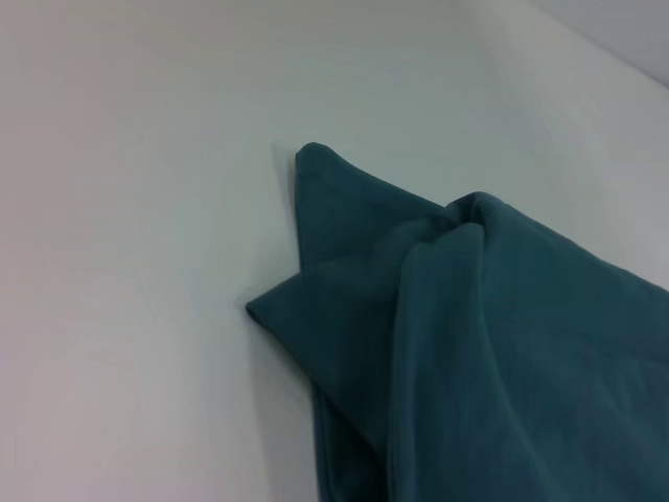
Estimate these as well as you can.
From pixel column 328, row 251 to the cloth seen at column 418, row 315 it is 68 millimeters.
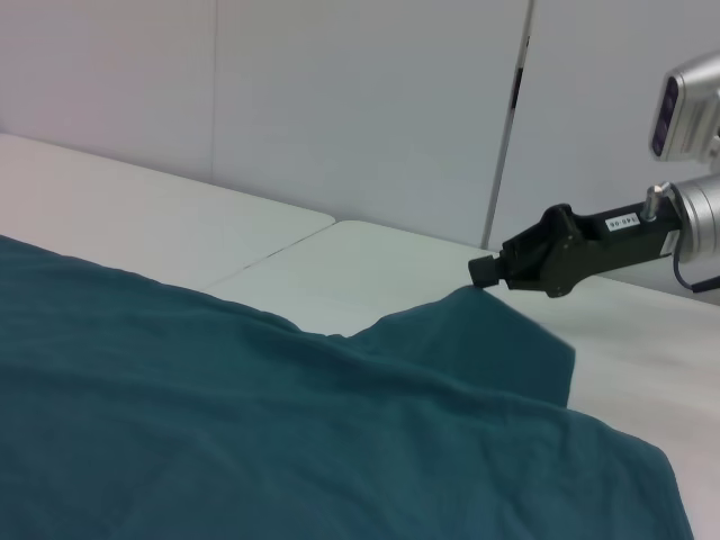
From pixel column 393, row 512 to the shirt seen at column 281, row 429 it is 91 millimeters.
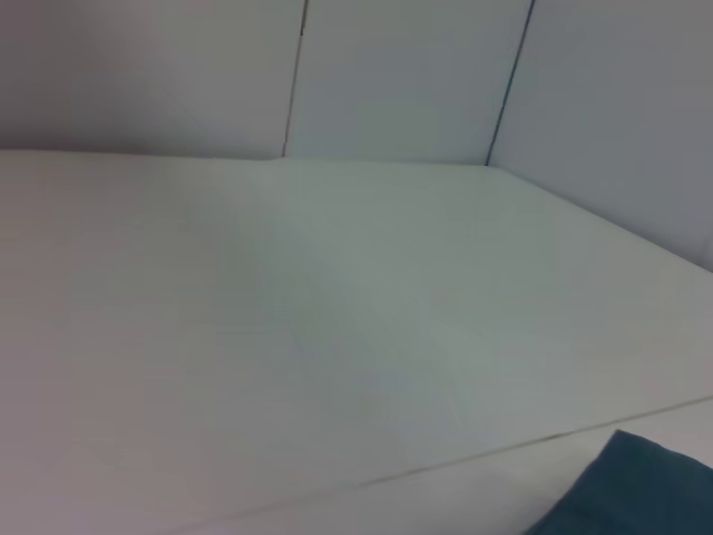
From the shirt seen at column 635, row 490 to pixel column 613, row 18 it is 752 millimeters.
